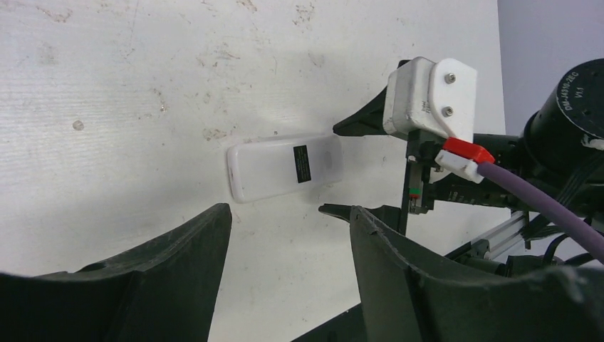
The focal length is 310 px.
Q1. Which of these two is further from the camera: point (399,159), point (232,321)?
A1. point (399,159)

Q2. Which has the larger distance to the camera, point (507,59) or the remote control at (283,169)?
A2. point (507,59)

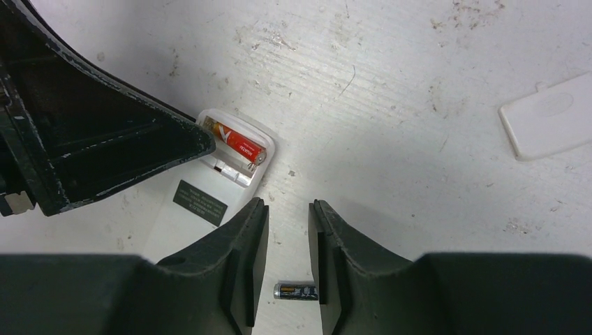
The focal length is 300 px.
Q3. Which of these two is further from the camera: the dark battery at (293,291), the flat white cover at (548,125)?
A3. dark battery

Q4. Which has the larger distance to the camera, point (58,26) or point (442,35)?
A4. point (58,26)

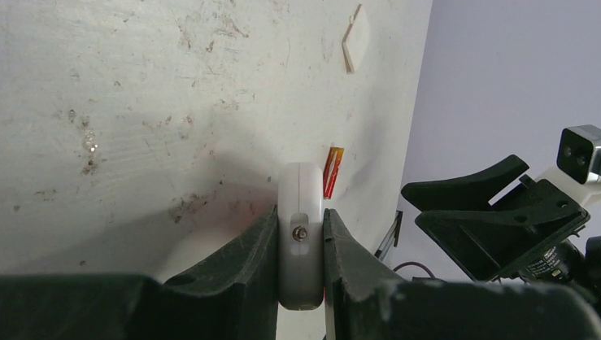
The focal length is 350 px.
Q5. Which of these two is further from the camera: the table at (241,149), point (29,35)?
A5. table at (241,149)

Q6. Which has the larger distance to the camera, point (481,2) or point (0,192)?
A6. point (481,2)

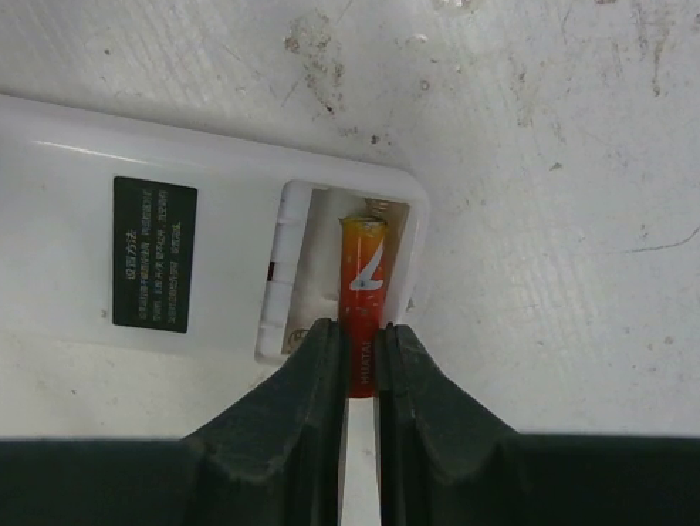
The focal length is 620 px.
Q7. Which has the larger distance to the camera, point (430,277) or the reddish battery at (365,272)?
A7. point (430,277)

